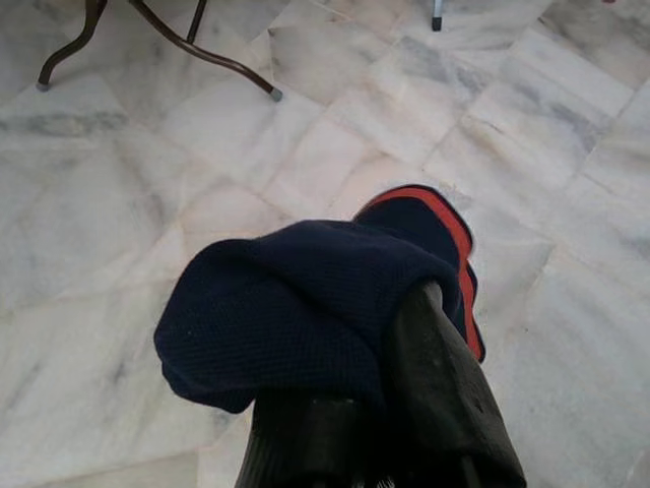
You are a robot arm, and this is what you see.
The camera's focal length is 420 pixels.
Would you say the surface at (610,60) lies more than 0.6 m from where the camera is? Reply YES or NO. YES
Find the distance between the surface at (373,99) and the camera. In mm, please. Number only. 982
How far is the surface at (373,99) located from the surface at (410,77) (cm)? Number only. 11.7
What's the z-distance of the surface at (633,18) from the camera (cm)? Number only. 106.6
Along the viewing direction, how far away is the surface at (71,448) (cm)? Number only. 66.8
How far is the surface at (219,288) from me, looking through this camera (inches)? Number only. 2.6
